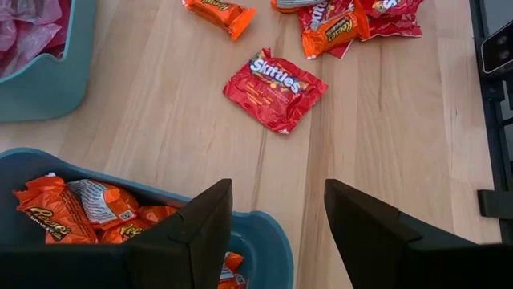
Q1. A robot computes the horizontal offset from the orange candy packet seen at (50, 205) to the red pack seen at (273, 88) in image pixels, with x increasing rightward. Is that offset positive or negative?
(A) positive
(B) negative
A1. A

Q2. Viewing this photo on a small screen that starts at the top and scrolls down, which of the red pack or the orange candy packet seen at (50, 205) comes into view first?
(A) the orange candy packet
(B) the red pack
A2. B

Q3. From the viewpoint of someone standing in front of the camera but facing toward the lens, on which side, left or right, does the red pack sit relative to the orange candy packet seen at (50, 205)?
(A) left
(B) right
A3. A

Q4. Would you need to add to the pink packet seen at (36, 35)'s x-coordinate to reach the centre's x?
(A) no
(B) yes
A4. B

